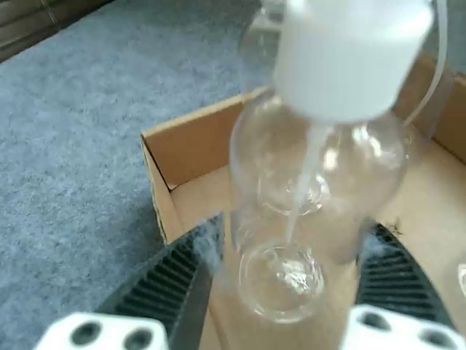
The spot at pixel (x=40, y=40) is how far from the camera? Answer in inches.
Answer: 15.7 in.
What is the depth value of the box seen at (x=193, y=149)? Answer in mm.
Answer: 180 mm.
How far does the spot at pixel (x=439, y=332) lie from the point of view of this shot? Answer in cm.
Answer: 6.8 cm.
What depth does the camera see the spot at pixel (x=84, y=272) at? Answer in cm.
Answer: 16.6 cm.
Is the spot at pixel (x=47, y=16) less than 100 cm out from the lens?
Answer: Yep.
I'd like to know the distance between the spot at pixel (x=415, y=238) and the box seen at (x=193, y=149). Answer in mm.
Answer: 117 mm.
